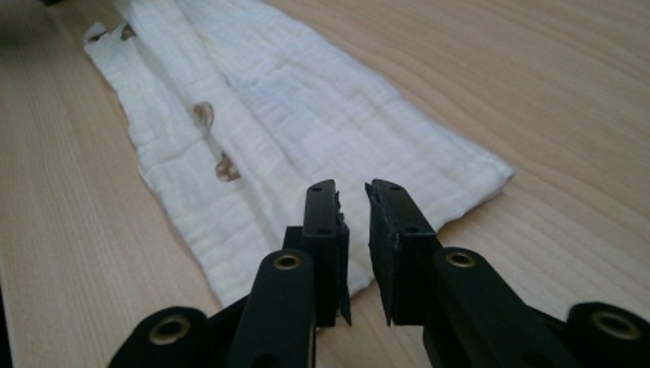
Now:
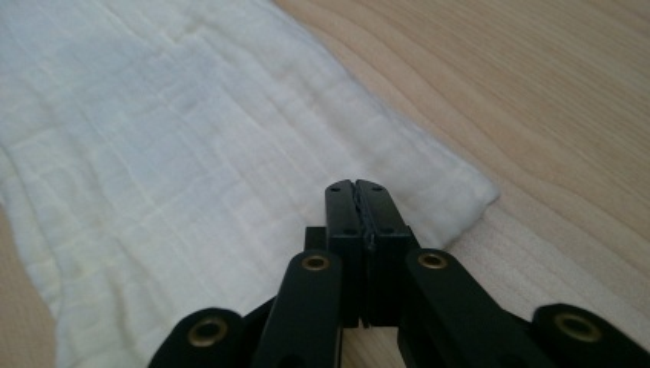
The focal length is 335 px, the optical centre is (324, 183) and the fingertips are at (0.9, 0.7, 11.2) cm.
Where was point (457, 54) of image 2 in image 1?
[474, 82]
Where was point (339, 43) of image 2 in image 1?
[387, 76]
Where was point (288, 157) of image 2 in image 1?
[359, 150]
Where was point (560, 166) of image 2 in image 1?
[556, 156]
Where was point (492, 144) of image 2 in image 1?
[505, 142]
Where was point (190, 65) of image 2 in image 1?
[279, 91]
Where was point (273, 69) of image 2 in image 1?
[344, 92]
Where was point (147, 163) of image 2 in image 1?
[253, 155]
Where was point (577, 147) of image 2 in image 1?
[567, 144]
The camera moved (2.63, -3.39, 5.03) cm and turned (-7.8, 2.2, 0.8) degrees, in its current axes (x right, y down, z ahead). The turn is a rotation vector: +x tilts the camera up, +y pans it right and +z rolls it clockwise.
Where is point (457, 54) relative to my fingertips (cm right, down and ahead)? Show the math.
Same point in image 1: (474, 82)
Lens distortion: small
Without the rotation = (474, 82) rotated by (7.8, -2.2, -0.8) degrees = (464, 30)
Parallax in y = 30 - 54 = -24 px
Pixels from centre = 30 - 183 = -153 px
Depth = (focal length · move down - pixels from centre · move ahead) / parallax = (335 · (-3.39) - (-153) · 5.03) / (-24) = (-1135.65 - (-769.59)) / (-24) = -366.06 / (-24) = 15.3 cm
Right of the camera = (x - centre x) · depth / focal length = (457 - 324) · 15.3 / 335 = 6.1 cm
Down from the camera = (y - centre y) · depth / focal length = (54 - 183) · 15.3 / 335 = -5.9 cm
Offset = (right, down, depth) - fingertips = (6.1, -5.9, 15.3) - (0.9, 0.7, 11.2) = (5.2, -6.6, 4.1) cm
Would closing now pinch that exact spot? no
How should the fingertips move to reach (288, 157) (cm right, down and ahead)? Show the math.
Same point in image 1: (359, 150)
Lens distortion: small
Without the rotation = (359, 150) rotated by (7.8, -2.2, -0.8) degrees = (346, 103)
Parallax in x = 346 - 288 = 58 px
Pixels from centre = 346 - 324 = 22 px
Depth = (focal length · move right - pixels from centre · move ahead) / parallax = (335 · 2.63 - 22 · 5.03) / 58 = (881.05 - 110.66) / 58 = 770.39 / 58 = 13.3 cm
Right of the camera = (x - centre x) · depth / focal length = (288 - 324) · 13.3 / 335 = -1.4 cm
Down from the camera = (y - centre y) · depth / focal length = (157 - 183) · 13.3 / 335 = -1.0 cm
Offset = (right, down, depth) - fingertips = (-1.4, -1.0, 13.3) - (0.9, 0.7, 11.2) = (-2.3, -1.7, 2.1) cm
Would closing now pinch that exact spot? no
